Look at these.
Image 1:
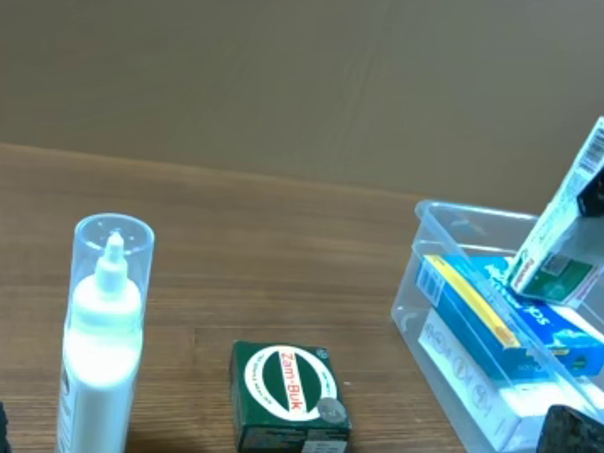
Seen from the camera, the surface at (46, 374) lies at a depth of 30.9 cm.
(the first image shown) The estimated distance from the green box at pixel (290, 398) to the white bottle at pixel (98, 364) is 13.6 cm.
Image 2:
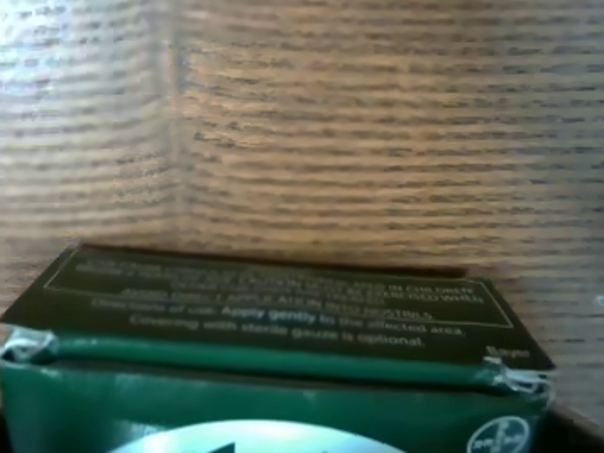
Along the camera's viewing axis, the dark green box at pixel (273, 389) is 5.7 cm out.
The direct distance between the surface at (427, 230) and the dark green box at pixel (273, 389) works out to 3.7 cm.
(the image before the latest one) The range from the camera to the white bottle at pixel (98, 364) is 20.0 cm.
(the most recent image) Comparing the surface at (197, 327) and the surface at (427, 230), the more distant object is the surface at (427, 230).
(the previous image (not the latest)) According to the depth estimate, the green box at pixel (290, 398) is 30.9 cm from the camera.
